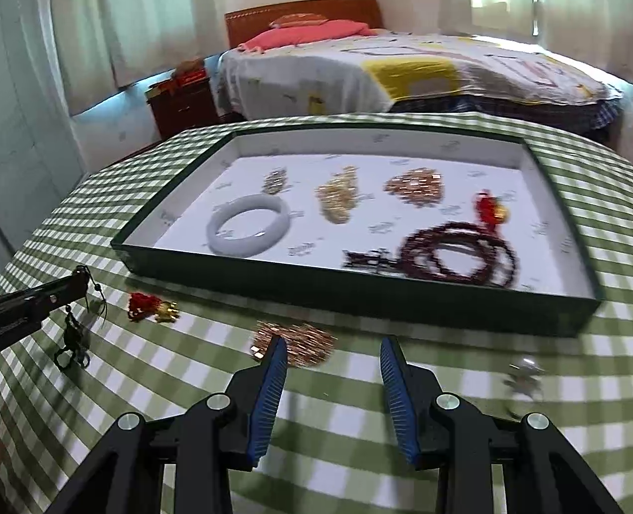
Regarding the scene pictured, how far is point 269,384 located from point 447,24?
7.692ft

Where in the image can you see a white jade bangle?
(248, 231)

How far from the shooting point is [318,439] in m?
0.119

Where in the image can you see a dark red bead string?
[459,256]

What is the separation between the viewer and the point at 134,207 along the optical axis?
0.321 metres

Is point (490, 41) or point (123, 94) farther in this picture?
point (123, 94)

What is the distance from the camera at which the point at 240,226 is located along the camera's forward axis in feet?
0.804

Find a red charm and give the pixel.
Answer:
[489,209]

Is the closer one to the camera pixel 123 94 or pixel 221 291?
pixel 221 291

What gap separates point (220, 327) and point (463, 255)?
16.0 cm

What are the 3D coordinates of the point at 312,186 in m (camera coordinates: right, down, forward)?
(-0.004, -0.064, 0.274)

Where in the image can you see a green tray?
(364, 296)

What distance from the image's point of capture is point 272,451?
11.7 centimetres

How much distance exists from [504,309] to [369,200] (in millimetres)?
144

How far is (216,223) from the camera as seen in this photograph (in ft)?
0.800

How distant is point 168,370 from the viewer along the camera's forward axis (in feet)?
0.511

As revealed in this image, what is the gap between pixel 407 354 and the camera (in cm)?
14.3

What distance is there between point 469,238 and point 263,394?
0.530 ft

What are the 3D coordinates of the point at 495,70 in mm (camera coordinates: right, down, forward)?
(433, -471, 560)

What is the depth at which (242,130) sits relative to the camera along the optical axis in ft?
1.110

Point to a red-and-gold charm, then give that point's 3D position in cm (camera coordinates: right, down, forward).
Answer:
[153, 308], at (-11.4, 3.5, 19.0)

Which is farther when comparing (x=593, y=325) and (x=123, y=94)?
(x=123, y=94)
